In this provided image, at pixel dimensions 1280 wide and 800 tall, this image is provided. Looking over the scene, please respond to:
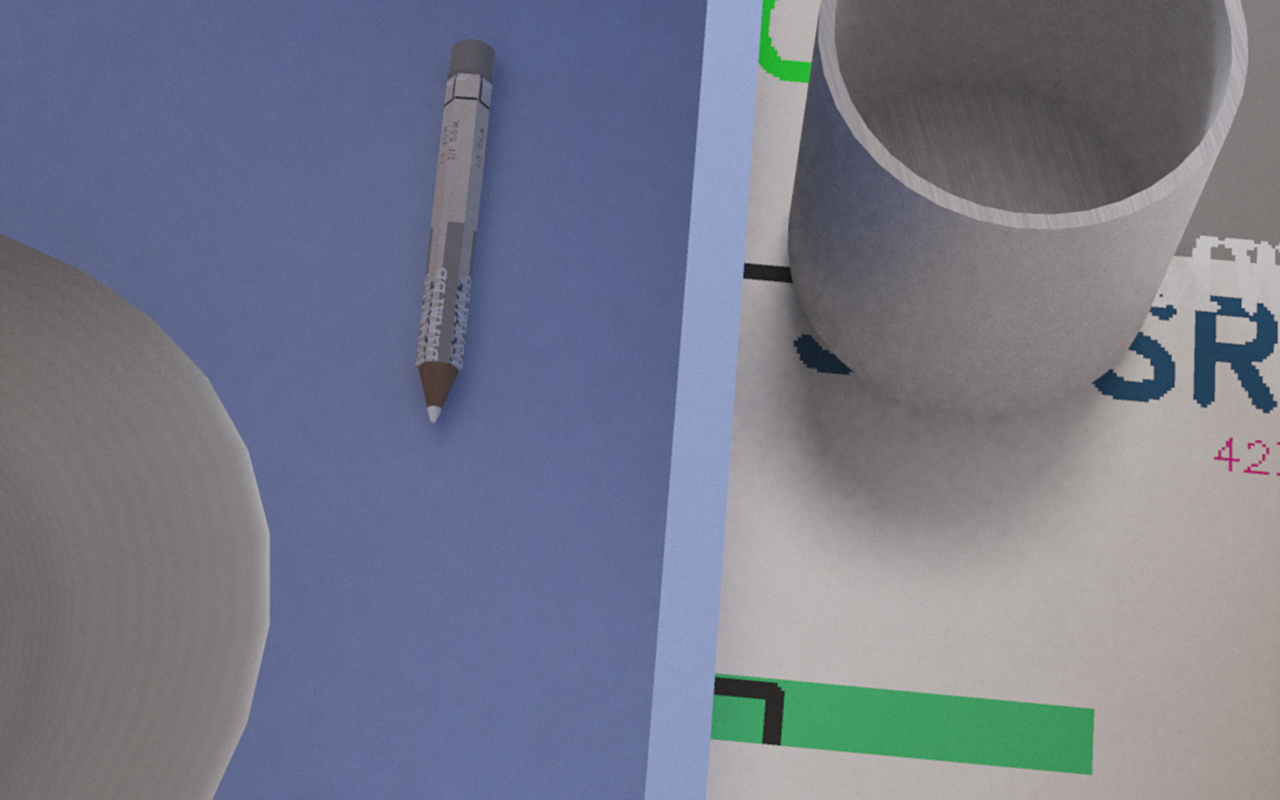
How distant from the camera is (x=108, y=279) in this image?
613mm

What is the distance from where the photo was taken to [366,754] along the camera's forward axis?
0.57 m

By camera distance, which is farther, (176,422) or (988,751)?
(988,751)

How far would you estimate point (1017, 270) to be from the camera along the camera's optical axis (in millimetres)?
539

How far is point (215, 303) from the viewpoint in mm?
611

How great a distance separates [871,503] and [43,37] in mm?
209

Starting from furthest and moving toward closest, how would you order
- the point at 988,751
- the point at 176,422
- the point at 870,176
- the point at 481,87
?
the point at 481,87 > the point at 988,751 > the point at 870,176 > the point at 176,422

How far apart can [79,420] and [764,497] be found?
0.16m

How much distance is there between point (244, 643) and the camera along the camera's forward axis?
0.45m

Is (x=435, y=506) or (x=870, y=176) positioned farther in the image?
(x=435, y=506)

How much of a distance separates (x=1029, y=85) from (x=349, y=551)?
0.18 meters

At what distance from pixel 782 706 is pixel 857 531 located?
0.04m

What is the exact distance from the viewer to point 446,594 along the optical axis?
587 millimetres

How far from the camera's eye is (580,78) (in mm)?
633

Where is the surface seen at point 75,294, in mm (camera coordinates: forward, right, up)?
(514, -101, 19)

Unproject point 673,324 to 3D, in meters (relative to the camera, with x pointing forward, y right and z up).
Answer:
(0.611, 0.007, 0.016)

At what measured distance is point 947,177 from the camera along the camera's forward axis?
24.55 inches
